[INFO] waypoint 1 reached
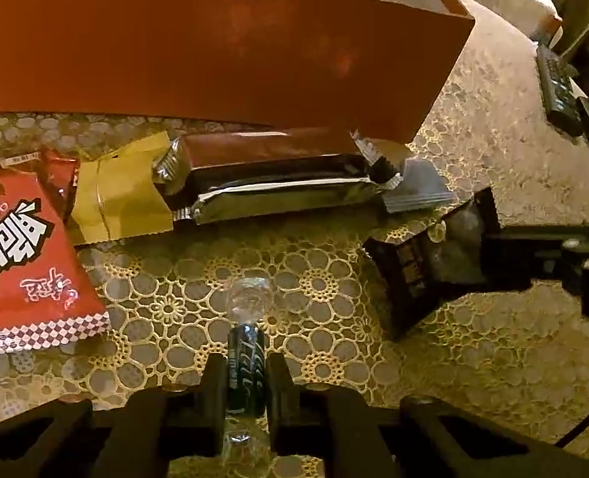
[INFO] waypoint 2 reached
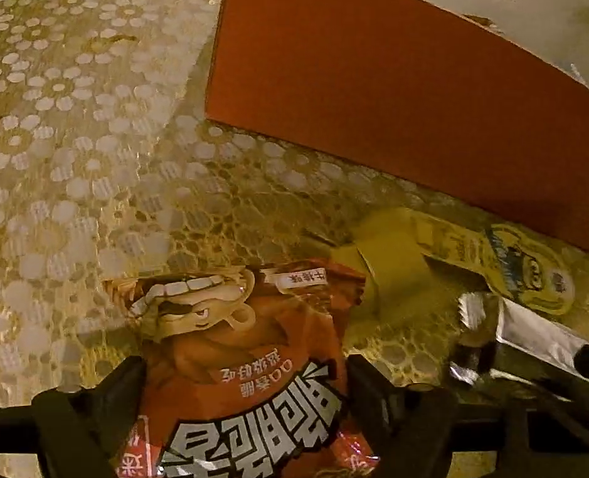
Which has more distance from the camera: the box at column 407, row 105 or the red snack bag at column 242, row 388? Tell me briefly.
Probably the box.
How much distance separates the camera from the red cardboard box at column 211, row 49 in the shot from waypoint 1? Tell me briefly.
Roughly 0.233 m.
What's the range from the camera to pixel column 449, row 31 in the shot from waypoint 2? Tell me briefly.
I'd say 0.172 m.
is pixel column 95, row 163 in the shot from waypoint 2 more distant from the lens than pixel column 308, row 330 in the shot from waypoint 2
yes
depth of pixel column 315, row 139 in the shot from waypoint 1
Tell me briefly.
It's 0.252 m away.
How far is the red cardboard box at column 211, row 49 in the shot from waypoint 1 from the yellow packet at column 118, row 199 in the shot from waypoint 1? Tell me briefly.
roughly 0.095 m
